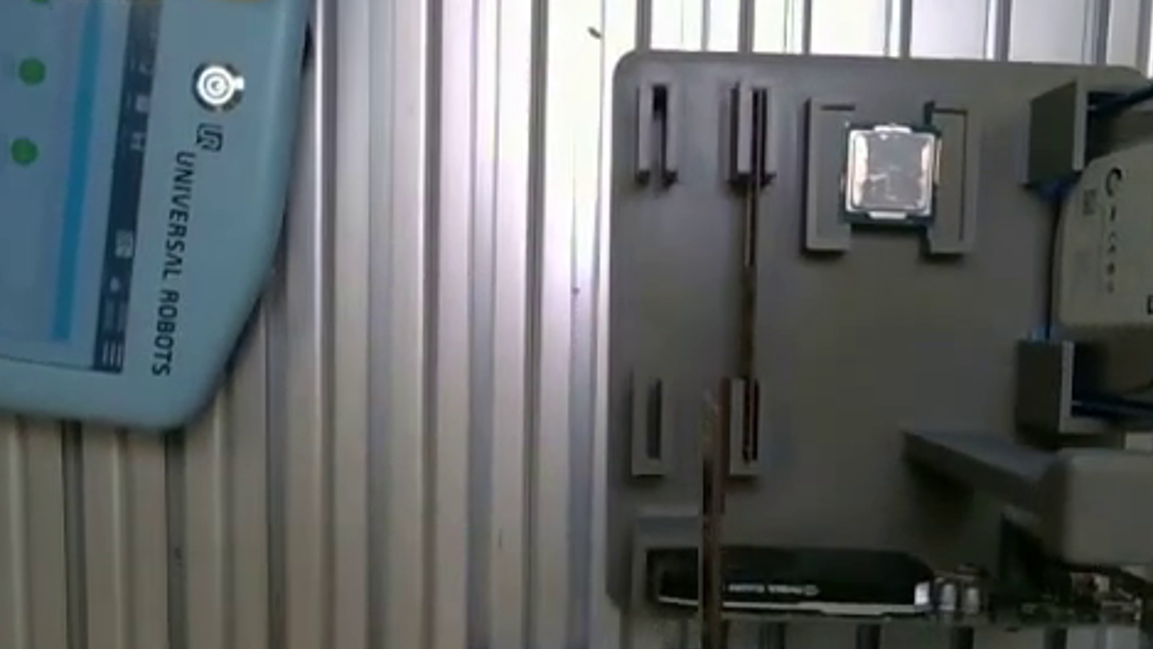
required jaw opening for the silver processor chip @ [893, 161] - 0.034 m
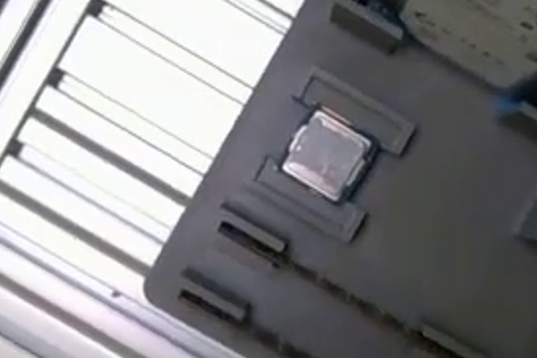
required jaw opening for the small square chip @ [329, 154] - 0.035 m
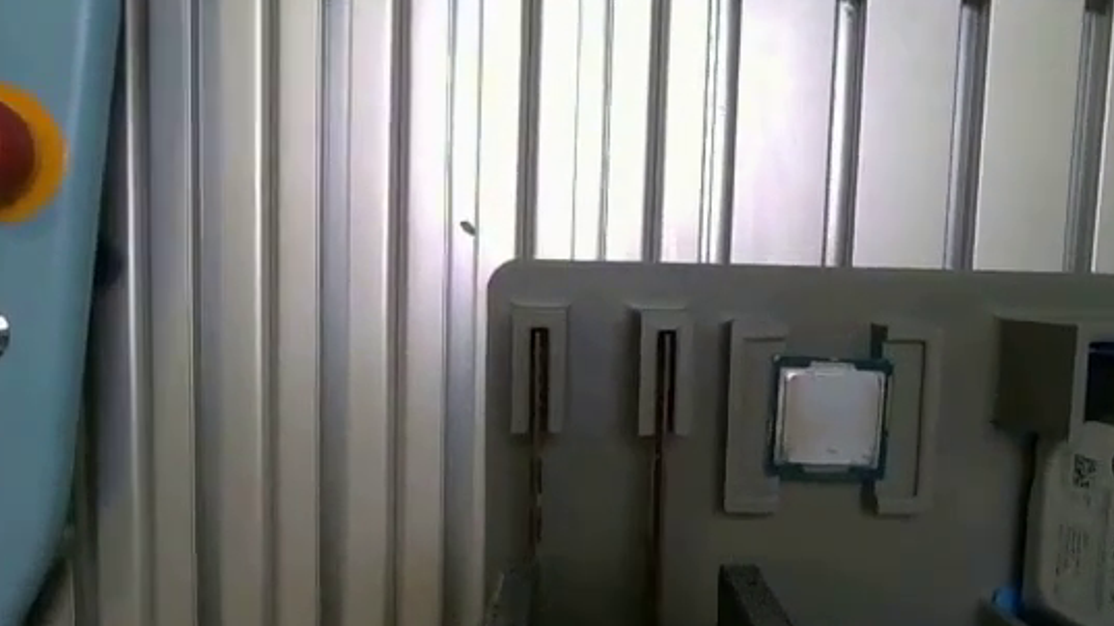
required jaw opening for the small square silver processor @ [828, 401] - 0.033 m
